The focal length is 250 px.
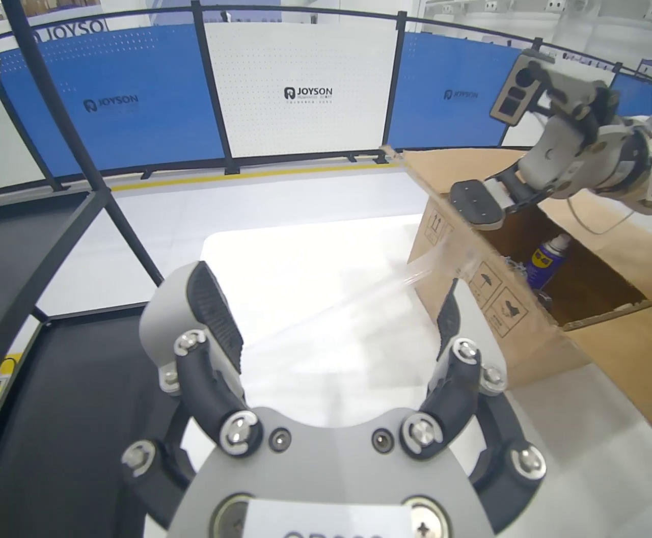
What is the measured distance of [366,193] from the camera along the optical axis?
2.091 metres

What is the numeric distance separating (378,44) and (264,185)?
4.791ft

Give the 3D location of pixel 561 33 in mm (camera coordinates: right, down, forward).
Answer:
(2476, -2554, 2196)

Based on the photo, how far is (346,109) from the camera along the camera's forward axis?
2.155 metres

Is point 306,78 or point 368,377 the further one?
point 306,78

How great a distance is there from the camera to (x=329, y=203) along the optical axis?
1945 mm

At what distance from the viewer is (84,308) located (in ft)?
3.731

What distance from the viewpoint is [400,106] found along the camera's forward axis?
224.9 centimetres

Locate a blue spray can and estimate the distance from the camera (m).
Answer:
(548, 259), 0.373 m

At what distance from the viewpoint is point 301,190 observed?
2.069 meters

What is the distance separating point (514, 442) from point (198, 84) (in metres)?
2.428

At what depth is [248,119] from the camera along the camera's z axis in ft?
6.547

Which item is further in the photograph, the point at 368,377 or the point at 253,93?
the point at 253,93

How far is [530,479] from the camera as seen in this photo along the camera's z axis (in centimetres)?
5.7

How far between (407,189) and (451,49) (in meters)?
1.289

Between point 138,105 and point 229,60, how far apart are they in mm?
754

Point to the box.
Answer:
(489, 310)

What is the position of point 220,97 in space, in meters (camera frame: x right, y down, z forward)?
(-0.869, -1.340, 1.828)
